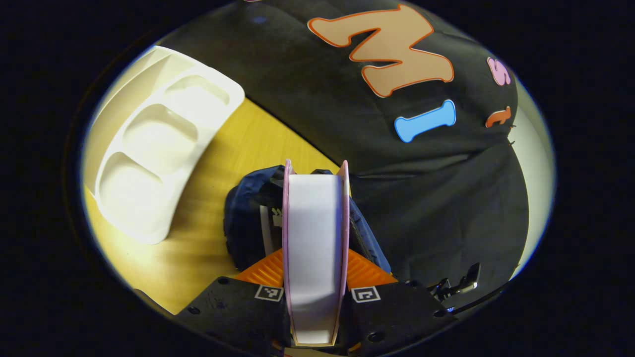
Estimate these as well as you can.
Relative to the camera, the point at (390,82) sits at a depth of 300 mm.
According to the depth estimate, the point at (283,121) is 496 mm from the camera.
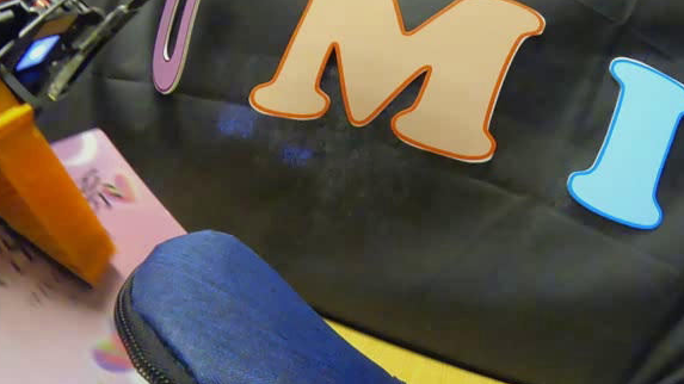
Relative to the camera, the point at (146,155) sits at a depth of 695 mm.
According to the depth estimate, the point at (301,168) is 590 mm from the camera.
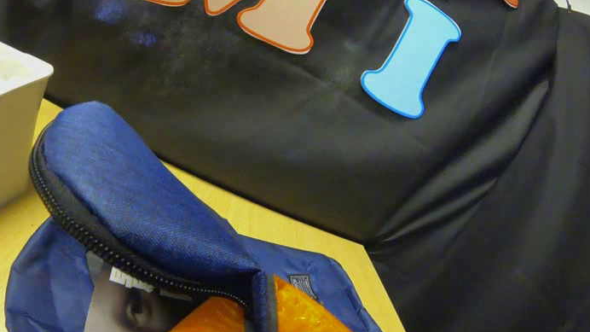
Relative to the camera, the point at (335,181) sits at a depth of 597 mm.
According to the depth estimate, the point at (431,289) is 717 mm from the camera.
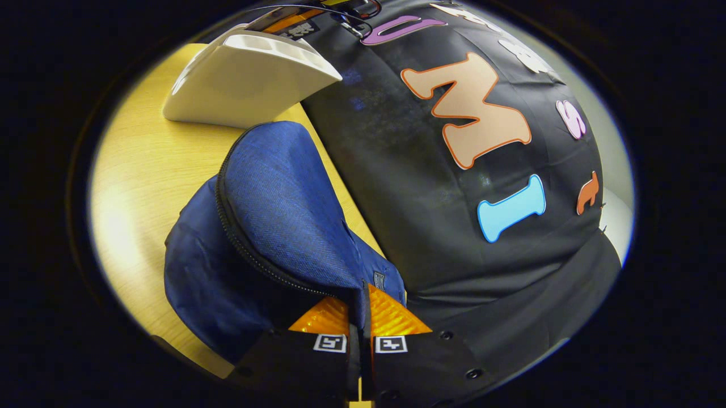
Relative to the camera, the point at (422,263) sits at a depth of 573 mm.
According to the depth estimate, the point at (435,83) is 363 mm from the camera.
